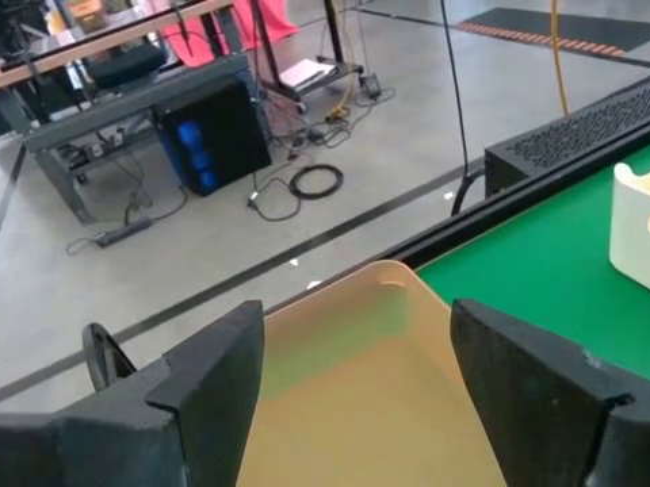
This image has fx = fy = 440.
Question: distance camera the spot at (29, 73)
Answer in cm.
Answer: approx. 215.2 centimetres

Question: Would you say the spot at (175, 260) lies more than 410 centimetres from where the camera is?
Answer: no

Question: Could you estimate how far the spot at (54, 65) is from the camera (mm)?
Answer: approx. 2184 millimetres

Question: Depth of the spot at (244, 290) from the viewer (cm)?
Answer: approx. 172.3 centimetres

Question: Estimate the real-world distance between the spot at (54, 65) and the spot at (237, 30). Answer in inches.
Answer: approx. 38.3 inches

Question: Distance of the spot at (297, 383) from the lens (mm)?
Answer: approx. 321 millimetres

